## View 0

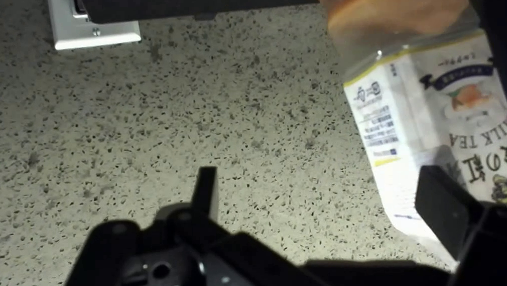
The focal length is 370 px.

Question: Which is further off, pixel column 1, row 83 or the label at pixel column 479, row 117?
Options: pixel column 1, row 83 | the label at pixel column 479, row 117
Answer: pixel column 1, row 83

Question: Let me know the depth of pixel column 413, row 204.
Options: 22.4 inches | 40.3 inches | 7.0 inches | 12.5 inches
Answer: 7.0 inches

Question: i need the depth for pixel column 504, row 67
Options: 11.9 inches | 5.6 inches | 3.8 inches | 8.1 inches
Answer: 8.1 inches

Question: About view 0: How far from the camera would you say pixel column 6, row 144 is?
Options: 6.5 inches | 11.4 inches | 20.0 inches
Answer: 11.4 inches

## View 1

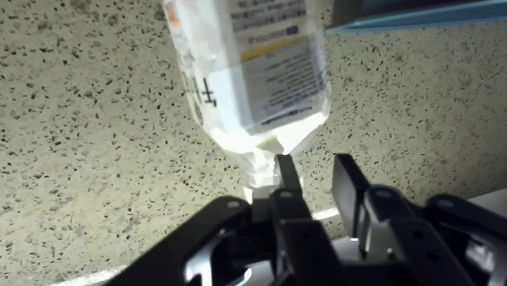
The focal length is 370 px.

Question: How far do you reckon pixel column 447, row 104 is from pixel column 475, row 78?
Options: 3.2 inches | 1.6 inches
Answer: 1.6 inches

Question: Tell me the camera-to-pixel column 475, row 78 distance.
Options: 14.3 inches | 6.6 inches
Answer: 14.3 inches

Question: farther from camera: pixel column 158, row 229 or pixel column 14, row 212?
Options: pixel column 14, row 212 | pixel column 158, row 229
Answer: pixel column 158, row 229

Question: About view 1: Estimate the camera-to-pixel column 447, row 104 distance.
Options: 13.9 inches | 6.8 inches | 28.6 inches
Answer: 13.9 inches

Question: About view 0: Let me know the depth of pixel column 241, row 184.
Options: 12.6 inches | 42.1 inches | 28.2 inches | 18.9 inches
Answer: 12.6 inches

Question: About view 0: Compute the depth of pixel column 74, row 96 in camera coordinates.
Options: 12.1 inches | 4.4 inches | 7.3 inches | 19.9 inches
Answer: 12.1 inches

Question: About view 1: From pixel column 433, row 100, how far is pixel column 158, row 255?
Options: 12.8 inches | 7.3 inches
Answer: 12.8 inches

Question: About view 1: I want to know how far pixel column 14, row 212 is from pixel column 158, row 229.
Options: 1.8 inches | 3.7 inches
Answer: 3.7 inches

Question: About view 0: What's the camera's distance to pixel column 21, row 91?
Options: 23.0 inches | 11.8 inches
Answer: 11.8 inches

